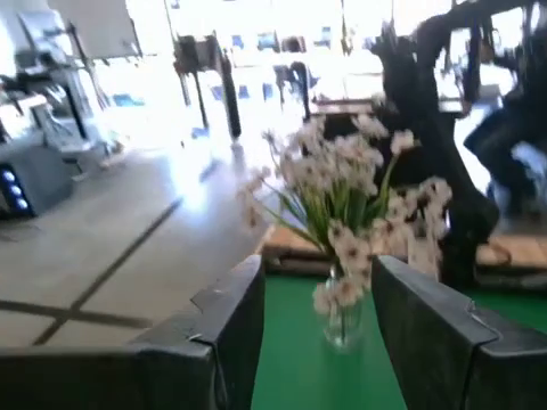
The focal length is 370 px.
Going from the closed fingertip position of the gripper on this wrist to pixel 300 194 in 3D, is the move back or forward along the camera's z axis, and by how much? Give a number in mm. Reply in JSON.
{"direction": "forward", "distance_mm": 337}

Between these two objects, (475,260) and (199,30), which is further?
(199,30)

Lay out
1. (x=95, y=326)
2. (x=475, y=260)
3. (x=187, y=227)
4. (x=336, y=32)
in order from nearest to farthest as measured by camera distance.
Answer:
(x=475, y=260) → (x=95, y=326) → (x=187, y=227) → (x=336, y=32)

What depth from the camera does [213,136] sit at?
461.2cm

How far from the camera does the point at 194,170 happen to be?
3654 millimetres

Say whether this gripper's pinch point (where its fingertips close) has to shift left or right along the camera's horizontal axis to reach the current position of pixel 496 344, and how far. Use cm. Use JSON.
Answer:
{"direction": "right", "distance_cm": 2.2}

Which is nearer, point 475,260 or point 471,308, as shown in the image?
point 471,308

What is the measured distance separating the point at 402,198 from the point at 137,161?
4.058 m

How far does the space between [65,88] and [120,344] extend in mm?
3140

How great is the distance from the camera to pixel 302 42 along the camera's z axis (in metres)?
3.837

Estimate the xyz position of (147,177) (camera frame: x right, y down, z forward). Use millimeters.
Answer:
(-1227, -273, 3637)

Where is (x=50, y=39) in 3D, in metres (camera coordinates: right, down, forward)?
(-2.196, -1.636, 3.681)

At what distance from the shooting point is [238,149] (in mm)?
4050

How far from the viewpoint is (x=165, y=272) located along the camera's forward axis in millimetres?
2208

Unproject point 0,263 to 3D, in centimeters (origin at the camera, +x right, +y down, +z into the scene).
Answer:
(-184.4, 39.7, 251.8)

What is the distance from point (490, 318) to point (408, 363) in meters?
0.022

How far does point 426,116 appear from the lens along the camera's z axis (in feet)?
1.818

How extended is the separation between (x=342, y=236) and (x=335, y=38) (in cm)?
377.8

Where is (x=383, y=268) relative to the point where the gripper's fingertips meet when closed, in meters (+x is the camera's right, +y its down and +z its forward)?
(0.015, -0.004, -0.016)

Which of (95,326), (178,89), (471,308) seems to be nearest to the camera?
(471,308)

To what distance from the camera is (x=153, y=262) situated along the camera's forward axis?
7.626 ft

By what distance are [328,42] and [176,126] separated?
213.3cm

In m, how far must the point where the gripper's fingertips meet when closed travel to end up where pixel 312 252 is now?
0.663

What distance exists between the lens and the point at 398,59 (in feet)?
1.827

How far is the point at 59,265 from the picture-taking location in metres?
2.417

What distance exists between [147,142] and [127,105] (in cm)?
49.4

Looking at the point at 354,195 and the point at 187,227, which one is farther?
the point at 187,227
